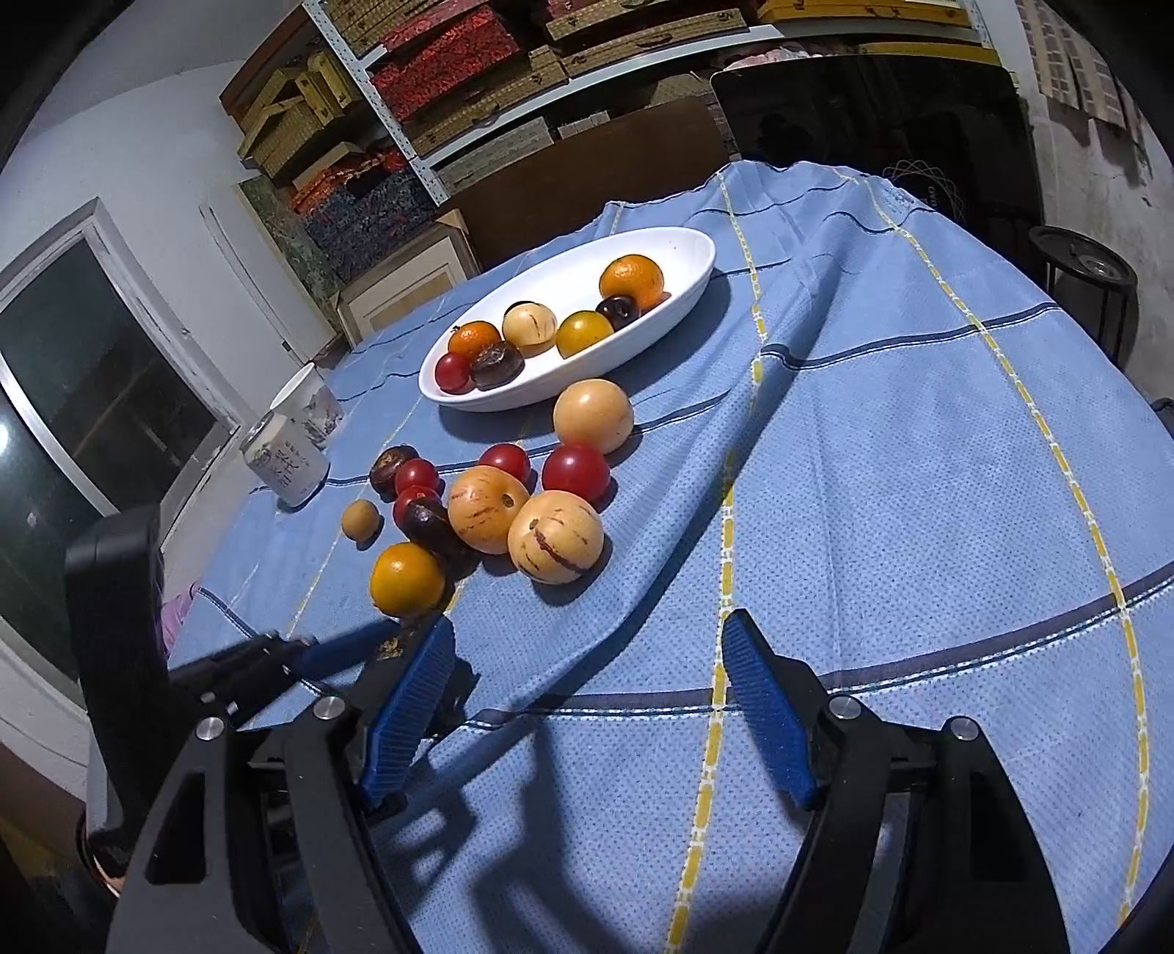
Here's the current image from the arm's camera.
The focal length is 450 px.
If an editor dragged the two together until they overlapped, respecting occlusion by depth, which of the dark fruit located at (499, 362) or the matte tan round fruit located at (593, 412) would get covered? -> the dark fruit
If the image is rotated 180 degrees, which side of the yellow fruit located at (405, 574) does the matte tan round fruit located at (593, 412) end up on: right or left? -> left
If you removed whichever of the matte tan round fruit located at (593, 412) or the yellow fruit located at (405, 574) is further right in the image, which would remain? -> the yellow fruit
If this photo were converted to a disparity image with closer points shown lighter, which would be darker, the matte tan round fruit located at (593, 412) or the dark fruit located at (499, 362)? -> the dark fruit
